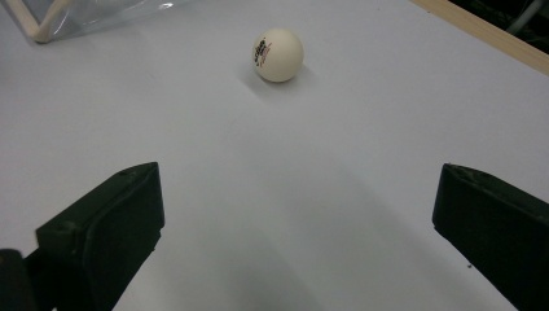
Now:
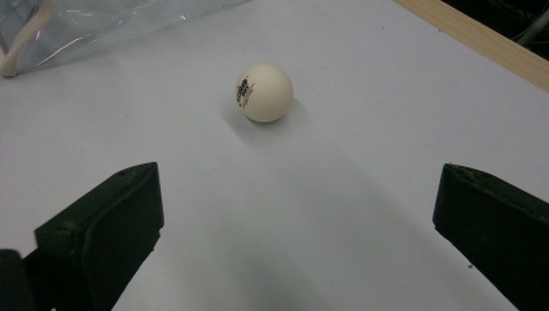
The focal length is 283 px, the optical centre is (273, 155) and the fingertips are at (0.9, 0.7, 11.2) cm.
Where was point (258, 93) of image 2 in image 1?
[274, 54]
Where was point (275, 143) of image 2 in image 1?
[287, 100]
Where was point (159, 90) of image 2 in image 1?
[181, 55]
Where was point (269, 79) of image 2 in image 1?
[284, 41]
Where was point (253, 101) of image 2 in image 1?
[269, 61]
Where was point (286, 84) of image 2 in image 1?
[298, 47]
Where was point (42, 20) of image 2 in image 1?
out of view
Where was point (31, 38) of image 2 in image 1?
[61, 10]
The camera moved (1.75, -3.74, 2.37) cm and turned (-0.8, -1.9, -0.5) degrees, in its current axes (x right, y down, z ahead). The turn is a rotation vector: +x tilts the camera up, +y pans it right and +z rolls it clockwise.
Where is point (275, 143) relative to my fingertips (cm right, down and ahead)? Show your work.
Match in image 1: (287, 100)
Lens distortion: small
Corrected for the turn = (287, 100) rotated by (0.8, 1.9, 0.5) degrees = (297, 96)
Parallax in y = 96 − 143 = -47 px
Pixels from centre = 96 − 155 = -59 px
Depth = (focal length × move down − pixels from centre × move ahead) / parallax = (283 × (-3.74) − (-59) × 2.37) / (-47) = (-1058.42 − (-139.83)) / (-47) = -918.59 / (-47) = 19.5 cm
Right of the camera = (x − centre x) × depth / focal length = (275 − 273) × 19.5 / 283 = 0.1 cm
Down from the camera = (y − centre y) × depth / focal length = (143 − 155) × 19.5 / 283 = -0.8 cm
From the fingertips = (right, down, depth) − fingertips = (0.1, -0.8, 19.5) − (0.9, 0.7, 11.2) = (-0.8, -1.5, 8.3) cm
Would the fingertips close on that exact spot? no
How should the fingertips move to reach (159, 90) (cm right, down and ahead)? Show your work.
Match in image 1: (181, 55)
Lens distortion: small
Corrected for the turn = (181, 55) rotated by (0.8, 1.9, 0.5) degrees = (192, 51)
Parallax in y = 51 − 90 = -39 px
Pixels from centre = 51 − 155 = -104 px
Depth = (focal length × move down − pixels from centre × move ahead) / parallax = (283 × (-3.74) − (-104) × 2.37) / (-39) = (-1058.42 − (-246.48)) / (-39) = -811.94 / (-39) = 20.8 cm
Right of the camera = (x − centre x) × depth / focal length = (159 − 273) × 20.8 / 283 = -8.4 cm
Down from the camera = (y − centre y) × depth / focal length = (90 − 155) × 20.8 / 283 = -4.8 cm
From the fingertips = (right, down, depth) − fingertips = (-8.4, -4.8, 20.8) − (0.9, 0.7, 11.2) = (-9.3, -5.5, 9.6) cm
Would the fingertips close on that exact spot? no
